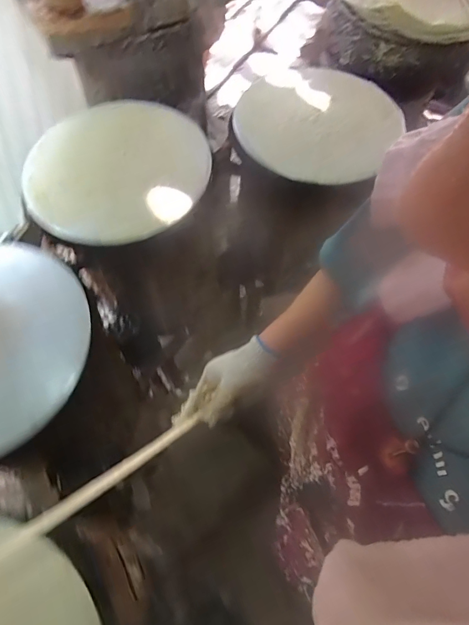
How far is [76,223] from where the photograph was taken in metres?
0.757

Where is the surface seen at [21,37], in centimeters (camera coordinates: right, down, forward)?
(-57.6, -74.4, 108.0)

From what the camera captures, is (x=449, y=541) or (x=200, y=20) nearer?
(x=449, y=541)

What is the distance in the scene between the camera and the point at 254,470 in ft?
4.472

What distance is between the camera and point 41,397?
62.5 centimetres

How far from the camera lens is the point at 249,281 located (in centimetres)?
128.0

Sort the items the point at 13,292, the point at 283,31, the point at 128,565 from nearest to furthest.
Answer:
the point at 13,292 < the point at 128,565 < the point at 283,31

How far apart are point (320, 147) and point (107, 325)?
0.673m

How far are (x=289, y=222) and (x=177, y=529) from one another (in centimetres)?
99.0

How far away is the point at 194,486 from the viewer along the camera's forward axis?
4.344 ft

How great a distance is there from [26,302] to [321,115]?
2.458ft

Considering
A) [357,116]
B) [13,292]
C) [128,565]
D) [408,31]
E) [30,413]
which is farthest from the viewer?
[408,31]

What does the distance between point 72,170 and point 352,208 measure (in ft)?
2.333

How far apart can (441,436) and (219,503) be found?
1.207 meters

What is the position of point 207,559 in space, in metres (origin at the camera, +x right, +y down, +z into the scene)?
(-0.080, 0.735, 1.187)

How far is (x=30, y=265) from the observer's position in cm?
74.6

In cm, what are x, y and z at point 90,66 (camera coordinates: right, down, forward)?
(-34.4, -59.0, 95.5)

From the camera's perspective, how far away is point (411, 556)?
0.844 ft

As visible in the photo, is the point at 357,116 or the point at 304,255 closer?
the point at 357,116

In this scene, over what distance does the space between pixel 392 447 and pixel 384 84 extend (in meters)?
1.115

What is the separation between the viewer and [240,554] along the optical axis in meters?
1.200

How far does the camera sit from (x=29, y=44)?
1.109 m

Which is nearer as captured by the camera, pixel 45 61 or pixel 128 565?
pixel 128 565
